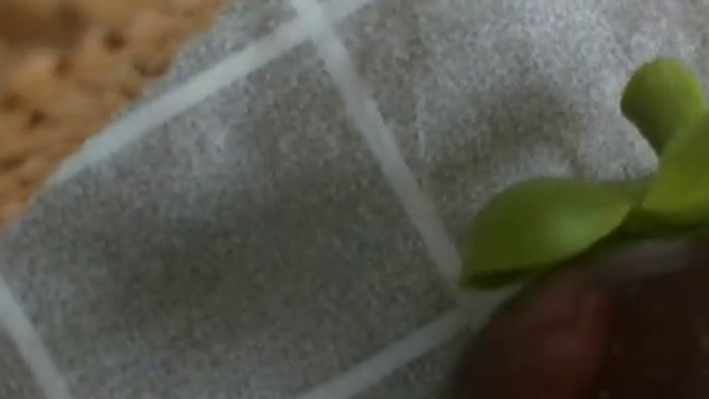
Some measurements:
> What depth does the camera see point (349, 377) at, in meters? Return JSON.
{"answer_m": 0.147}
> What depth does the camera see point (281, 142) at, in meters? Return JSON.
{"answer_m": 0.145}
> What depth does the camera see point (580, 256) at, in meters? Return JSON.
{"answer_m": 0.113}
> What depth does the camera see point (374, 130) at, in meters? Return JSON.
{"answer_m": 0.146}
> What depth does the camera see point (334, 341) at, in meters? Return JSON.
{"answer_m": 0.147}
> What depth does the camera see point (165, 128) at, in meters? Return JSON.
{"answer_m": 0.143}
